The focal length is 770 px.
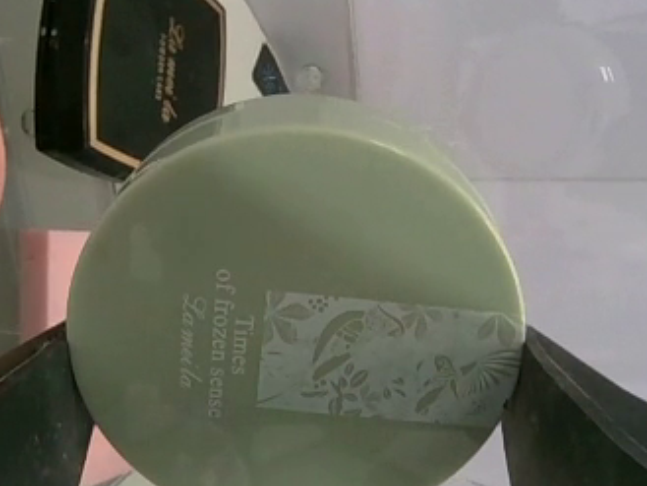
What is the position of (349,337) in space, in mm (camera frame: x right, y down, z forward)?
(4, 15, 124)

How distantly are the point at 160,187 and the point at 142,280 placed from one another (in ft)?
0.05

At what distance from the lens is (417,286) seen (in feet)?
0.40

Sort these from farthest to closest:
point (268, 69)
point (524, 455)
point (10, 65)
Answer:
1. point (268, 69)
2. point (10, 65)
3. point (524, 455)

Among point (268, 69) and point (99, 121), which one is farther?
point (268, 69)

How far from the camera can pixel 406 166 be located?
0.11 m

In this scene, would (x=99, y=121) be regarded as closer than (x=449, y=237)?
No

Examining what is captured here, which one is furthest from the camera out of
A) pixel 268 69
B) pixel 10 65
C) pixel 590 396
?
pixel 268 69

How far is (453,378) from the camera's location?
0.13 m

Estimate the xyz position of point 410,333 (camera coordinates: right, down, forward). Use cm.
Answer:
(1.4, 1.5, 12.4)

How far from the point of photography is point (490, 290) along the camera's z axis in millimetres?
121

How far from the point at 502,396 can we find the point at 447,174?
40mm

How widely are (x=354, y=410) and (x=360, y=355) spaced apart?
0.01 meters

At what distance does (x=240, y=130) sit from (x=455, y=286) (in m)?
0.04

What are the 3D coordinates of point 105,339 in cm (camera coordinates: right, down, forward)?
(-3.5, 1.6, 12.5)

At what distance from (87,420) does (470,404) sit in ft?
0.22

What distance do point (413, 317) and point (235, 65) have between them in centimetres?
41.6

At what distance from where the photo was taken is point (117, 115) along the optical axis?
21.5cm

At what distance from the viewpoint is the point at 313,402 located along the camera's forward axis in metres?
0.13

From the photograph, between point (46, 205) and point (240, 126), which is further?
point (46, 205)

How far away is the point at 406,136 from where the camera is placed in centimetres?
12.2

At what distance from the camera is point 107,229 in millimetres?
118

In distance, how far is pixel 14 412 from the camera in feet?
0.35
